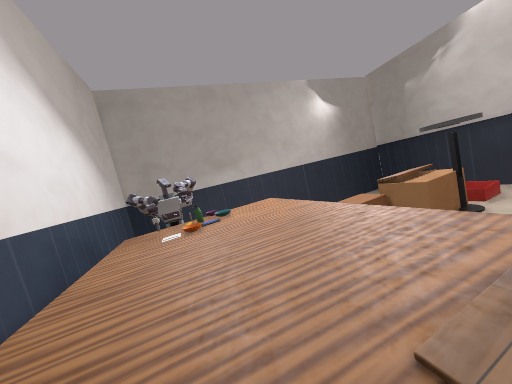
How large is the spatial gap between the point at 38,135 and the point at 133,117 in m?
2.108

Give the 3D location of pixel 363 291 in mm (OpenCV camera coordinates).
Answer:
(261, 242, 465)

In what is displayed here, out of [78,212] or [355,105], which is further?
[355,105]

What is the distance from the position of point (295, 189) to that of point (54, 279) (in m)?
4.137

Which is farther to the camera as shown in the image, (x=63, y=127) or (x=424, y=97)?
(x=424, y=97)

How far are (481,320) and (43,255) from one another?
2.072 meters

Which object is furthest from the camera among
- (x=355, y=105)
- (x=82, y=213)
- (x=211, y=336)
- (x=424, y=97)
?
(x=355, y=105)

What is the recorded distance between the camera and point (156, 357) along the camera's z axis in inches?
16.34

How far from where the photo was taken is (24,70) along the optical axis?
161.7 centimetres

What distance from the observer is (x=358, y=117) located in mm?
5398

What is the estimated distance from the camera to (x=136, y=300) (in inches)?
26.66

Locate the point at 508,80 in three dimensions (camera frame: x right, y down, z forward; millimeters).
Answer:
(4294, -1896, 3252)

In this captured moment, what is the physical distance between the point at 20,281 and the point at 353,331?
1703mm

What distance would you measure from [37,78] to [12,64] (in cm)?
30.7

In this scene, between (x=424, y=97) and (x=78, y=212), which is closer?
(x=78, y=212)

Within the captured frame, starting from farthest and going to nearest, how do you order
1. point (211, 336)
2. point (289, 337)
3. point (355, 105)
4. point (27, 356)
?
point (355, 105), point (27, 356), point (211, 336), point (289, 337)

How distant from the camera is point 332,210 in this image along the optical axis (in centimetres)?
122.5

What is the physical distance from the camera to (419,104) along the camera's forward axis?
4.444 meters

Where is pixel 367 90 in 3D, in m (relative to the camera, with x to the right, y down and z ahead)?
(3.221, -2.932, 5.523)

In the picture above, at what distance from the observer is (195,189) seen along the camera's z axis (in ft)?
12.550

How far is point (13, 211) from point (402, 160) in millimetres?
6700

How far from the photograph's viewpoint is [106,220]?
2413mm

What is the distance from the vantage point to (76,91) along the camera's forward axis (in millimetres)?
2565
